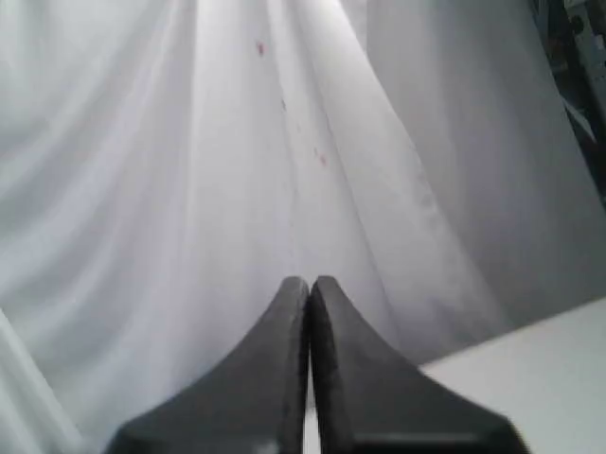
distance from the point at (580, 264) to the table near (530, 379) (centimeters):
41.2
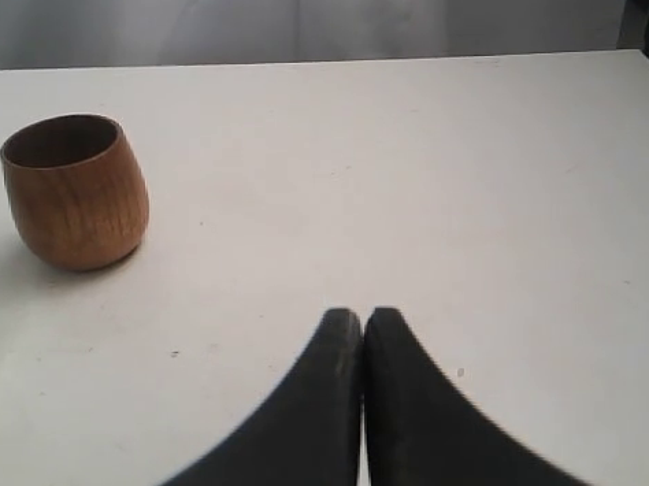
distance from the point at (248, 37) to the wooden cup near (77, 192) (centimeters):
53.8
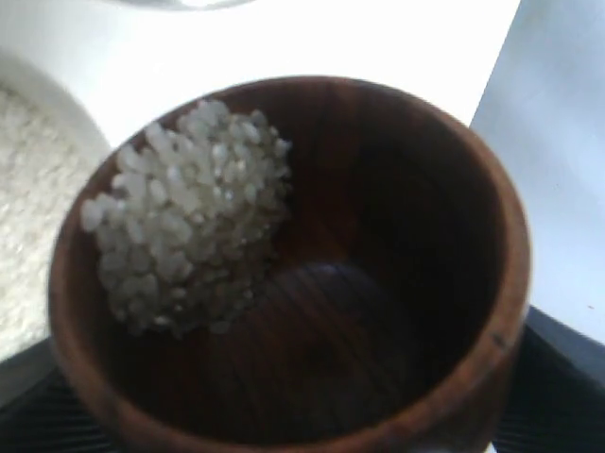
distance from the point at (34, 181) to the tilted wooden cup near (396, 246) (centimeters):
10.6
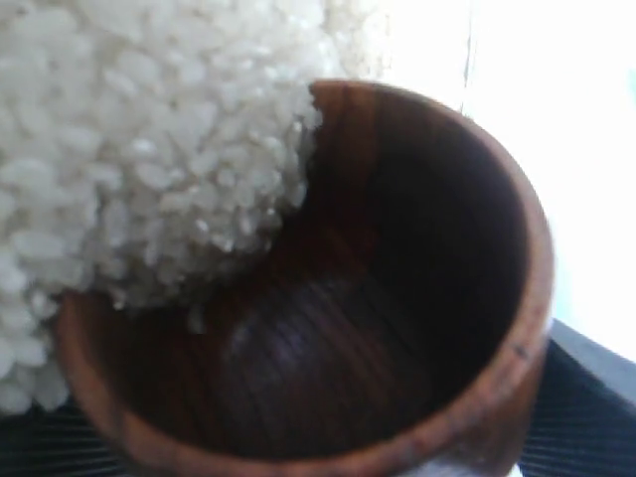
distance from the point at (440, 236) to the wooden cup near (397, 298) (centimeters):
2.3
